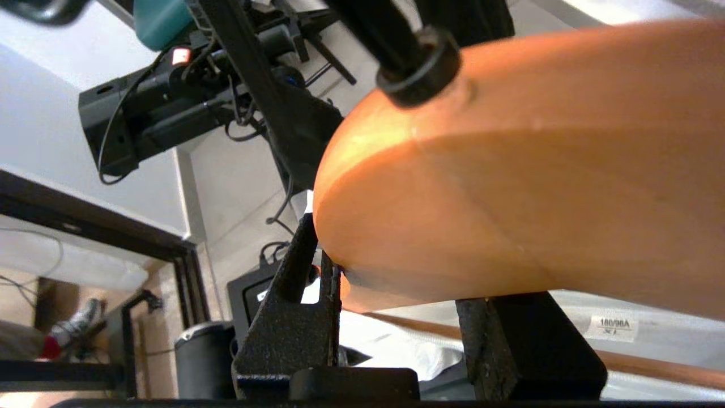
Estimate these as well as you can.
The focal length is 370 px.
| the point at (179, 281) vs the dark bin near (204, 357) farther | The point at (179, 281) |
| the point at (254, 195) compared to the point at (121, 200), nearer | The point at (121, 200) |
| distance camera to the point at (106, 234) | 4.0 feet |
| the point at (106, 234) distance from the dark bin near (204, 357) | 2.8 feet |
